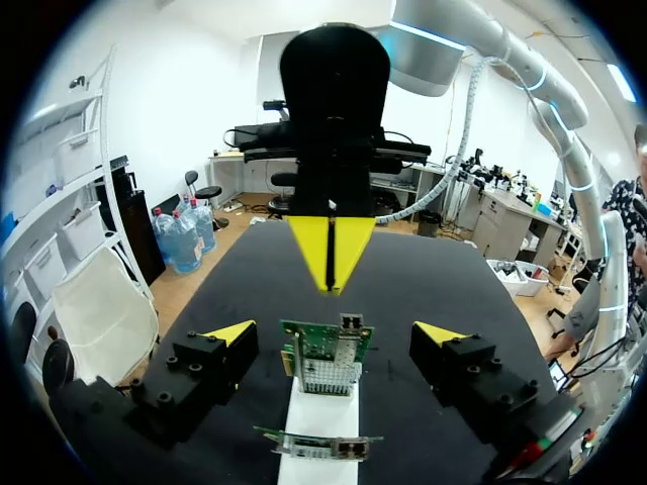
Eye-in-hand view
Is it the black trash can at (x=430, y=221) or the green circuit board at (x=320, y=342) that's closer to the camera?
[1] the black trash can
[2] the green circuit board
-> 2
